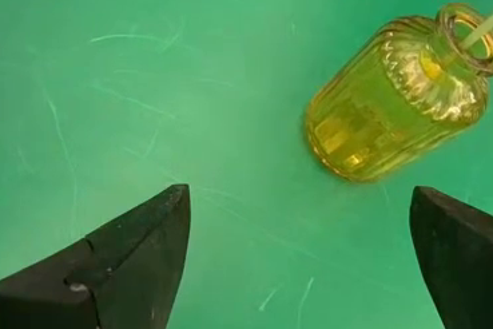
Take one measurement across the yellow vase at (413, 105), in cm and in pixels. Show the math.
True span ≈ 5.5 cm
Edges: (373, 38), (436, 144)
Span in pixels = √((436 − 373)² + (144 − 38)²) = 123 px
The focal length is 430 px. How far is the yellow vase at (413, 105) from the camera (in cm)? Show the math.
Distance from the camera = focal length × true span ÷ span in pixels = 430 × 5.5 ÷ 123 = 19.2 cm
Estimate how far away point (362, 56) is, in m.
0.199
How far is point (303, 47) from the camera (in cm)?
27.7
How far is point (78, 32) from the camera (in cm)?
22.1
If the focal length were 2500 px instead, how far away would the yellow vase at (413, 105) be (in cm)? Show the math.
Distance from the camera = focal length × true span ÷ span in pixels = 2500 × 5.5 ÷ 123 = 111.8 cm
